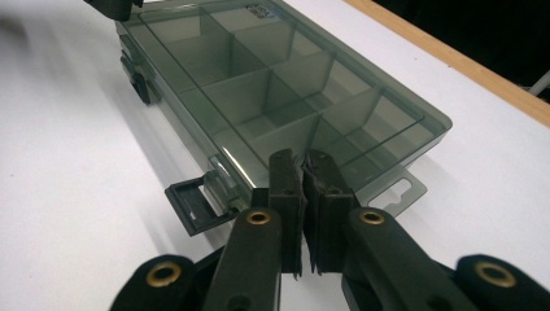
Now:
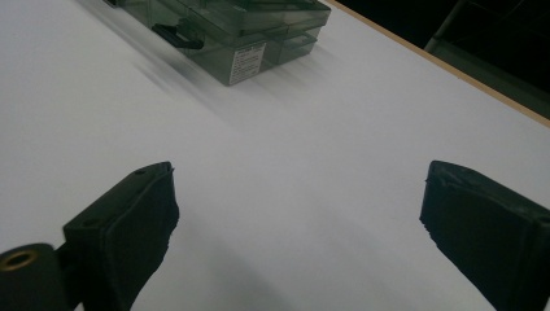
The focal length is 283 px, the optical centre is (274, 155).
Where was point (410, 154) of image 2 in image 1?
out of view
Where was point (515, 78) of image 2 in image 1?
out of view
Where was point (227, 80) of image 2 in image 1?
hidden
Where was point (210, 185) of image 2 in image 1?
out of view
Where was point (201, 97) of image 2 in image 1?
hidden
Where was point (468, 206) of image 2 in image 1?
on the gripper
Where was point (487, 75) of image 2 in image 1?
out of view
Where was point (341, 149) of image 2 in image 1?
out of view
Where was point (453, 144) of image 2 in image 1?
out of view
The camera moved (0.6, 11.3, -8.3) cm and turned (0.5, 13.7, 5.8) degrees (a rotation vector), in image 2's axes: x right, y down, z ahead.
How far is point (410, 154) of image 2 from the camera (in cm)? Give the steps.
In image 1: out of view, so can't triangulate
Depth ≈ 22.8 cm
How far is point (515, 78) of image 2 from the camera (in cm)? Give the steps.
In image 1: out of view, so can't triangulate
Depth ≈ 135.8 cm
